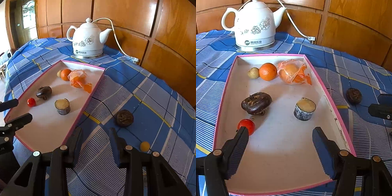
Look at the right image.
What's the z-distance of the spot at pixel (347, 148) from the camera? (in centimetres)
Estimated at 15.7 centimetres.
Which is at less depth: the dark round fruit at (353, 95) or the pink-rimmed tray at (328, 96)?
Closer: the pink-rimmed tray
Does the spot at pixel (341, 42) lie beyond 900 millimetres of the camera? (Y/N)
N
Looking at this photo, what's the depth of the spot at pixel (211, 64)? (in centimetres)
I'd say 28.9 centimetres.
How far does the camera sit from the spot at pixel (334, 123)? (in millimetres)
199 millimetres or so.
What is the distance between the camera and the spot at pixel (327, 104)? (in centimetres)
Somewhere near 22.1 centimetres.
